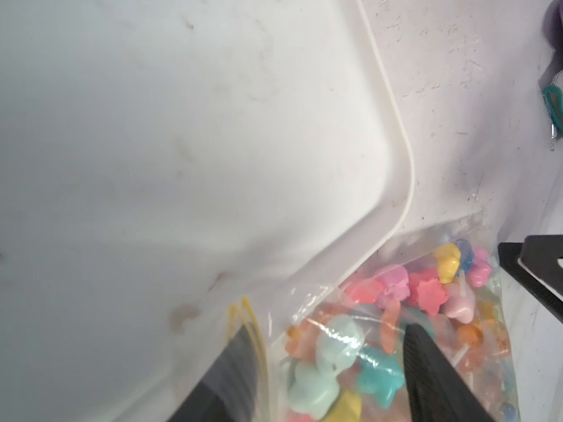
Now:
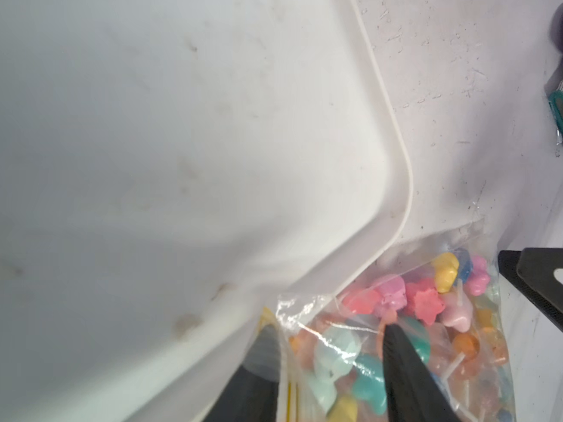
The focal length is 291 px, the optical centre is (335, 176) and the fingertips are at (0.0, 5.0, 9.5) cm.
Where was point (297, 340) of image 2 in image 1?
[299, 331]
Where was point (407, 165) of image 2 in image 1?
[408, 152]
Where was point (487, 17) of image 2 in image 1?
[483, 10]
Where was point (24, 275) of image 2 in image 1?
[7, 262]
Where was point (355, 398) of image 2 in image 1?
[359, 392]
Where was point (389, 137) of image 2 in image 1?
[390, 124]
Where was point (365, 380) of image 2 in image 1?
[369, 371]
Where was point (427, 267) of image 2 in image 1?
[429, 258]
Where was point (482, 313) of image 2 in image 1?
[484, 305]
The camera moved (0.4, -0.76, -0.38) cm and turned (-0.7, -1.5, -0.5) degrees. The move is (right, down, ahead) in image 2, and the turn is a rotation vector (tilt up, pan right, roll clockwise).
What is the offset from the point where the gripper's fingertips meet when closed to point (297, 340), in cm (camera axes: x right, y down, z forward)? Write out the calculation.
Same point in image 1: (299, 331)
Lens distortion: small
Corrected for the turn = (299, 331) rotated by (0.7, 1.5, 0.5) degrees = (306, 326)
Disparity in y = 326 - 340 = -14 px
Pixels from centre = 326 - 176 = 150 px
Depth = (focal length * move down - pixels from centre * move ahead) / disparity = (291 * (-0.76) - 150 * (-0.38)) / (-14) = (-221.16 - (-57)) / (-14) = -164.16 / (-14) = 11.7 cm
Right of the camera: about -1.5 cm
Down from the camera: about 6.2 cm
From the fingertips = (right, down, depth) - fingertips = (-1.5, 6.2, 11.7) - (0.0, 5.0, 9.5) = (-1.5, 1.2, 2.2) cm
Between the fingers? no
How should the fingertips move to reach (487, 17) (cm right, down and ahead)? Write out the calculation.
Same point in image 1: (483, 10)
Lens distortion: small
Corrected for the turn = (483, 10) rotated by (0.7, 1.5, 0.5) degrees = (495, 4)
Disparity in y = 4 - 17 = -13 px
Pixels from centre = 4 - 176 = -172 px
Depth = (focal length * move down - pixels from centre * move ahead) / disparity = (291 * (-0.76) - (-172) * (-0.38)) / (-13) = (-221.16 - 65.36) / (-13) = -286.52 / (-13) = 22.0 cm
Right of the camera: about 11.6 cm
Down from the camera: about -11.3 cm
From the fingertips = (right, down, depth) - fingertips = (11.6, -11.3, 22.0) - (0.0, 5.0, 9.5) = (11.6, -16.3, 12.5) cm
Between the fingers? no
